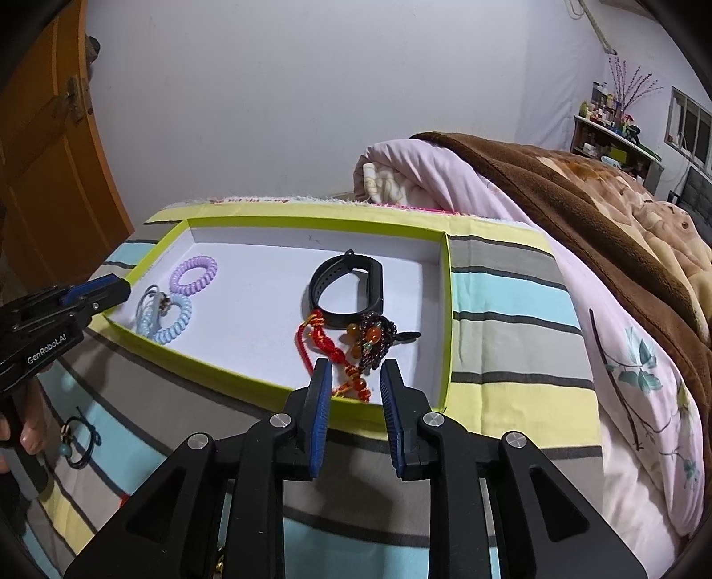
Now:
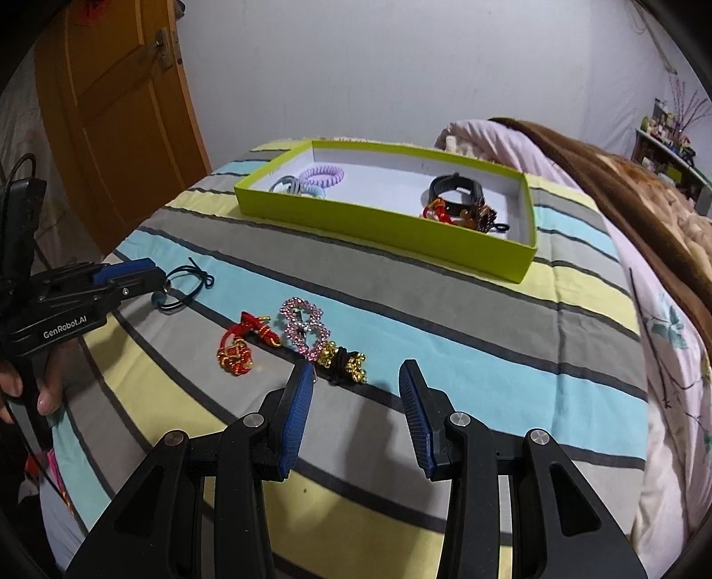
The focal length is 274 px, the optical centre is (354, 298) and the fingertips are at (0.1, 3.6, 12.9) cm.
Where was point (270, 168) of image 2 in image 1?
[148, 262]
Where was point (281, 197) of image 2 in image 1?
[137, 336]
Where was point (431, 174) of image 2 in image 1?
[321, 249]
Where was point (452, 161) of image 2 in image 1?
[347, 228]
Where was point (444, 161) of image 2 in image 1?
[337, 229]
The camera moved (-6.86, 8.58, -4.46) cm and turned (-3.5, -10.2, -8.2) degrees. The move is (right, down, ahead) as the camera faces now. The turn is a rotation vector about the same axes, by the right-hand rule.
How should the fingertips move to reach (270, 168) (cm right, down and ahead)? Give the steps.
In image 1: (148, 262)
Lens distortion: too large to triangulate
Depth by eye ~ 28.7 cm
Right of the camera ~ -9.9 cm
Down from the camera ~ -15.5 cm
Offset = (right, down, depth) - fingertips = (-9.9, -15.5, 28.7) - (0.1, 3.6, 12.9) = (-10.0, -19.1, 15.8) cm
Is that point where the fingertips would close? no
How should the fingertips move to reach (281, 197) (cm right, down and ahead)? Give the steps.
In image 1: (137, 336)
Lens distortion: too large to triangulate
Depth by eye ~ 22.5 cm
Right of the camera ~ -6.4 cm
Down from the camera ~ -8.9 cm
Offset = (right, down, depth) - fingertips = (-6.4, -8.9, 22.5) - (0.1, 3.6, 12.9) = (-6.5, -12.5, 9.6) cm
Is that point where the fingertips would close? no
